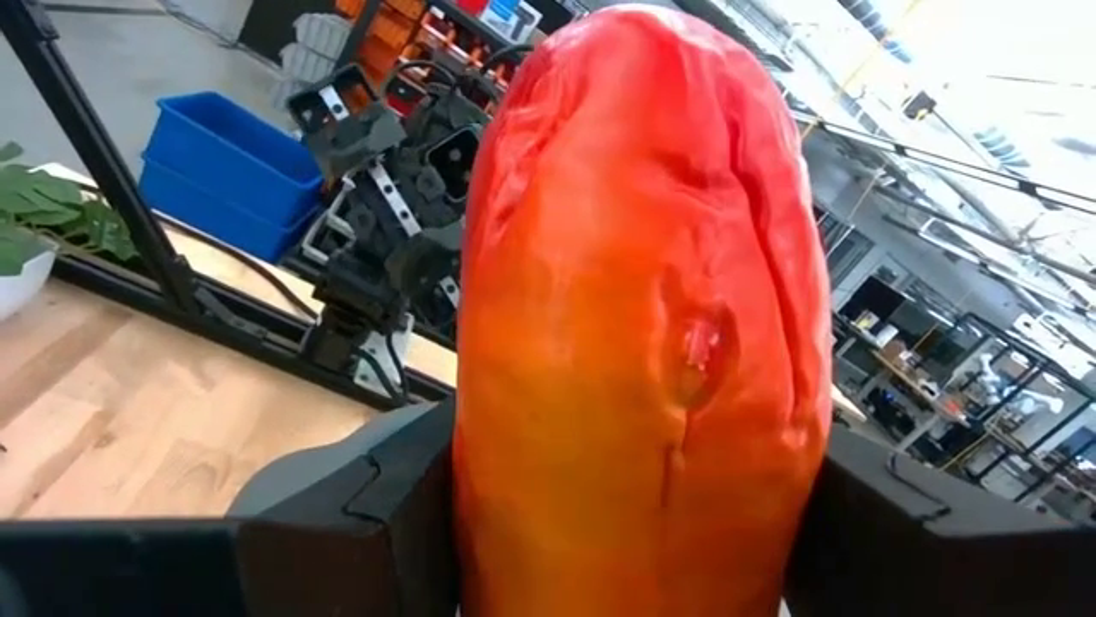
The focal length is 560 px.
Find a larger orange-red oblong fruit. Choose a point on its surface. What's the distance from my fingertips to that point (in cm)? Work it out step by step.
Where the fingertips would meet: pixel (604, 405), depth: about 10.9 cm
Larger orange-red oblong fruit: pixel (644, 341), depth: about 6.4 cm
Ahead = object depth - fingertip depth = 6.4 - 10.9 = -4.5 cm
Right of the fingertips: about 0.0 cm
Down from the fingertips: about -1.5 cm
Total distance = sqrt(ahead^2 + right^2 + down^2) = sqrt((-4.5)^2 + 0.0^2 + (-1.5)^2) = 4.7 cm
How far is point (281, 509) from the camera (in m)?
0.061
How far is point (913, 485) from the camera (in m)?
0.065
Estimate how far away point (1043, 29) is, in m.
3.592
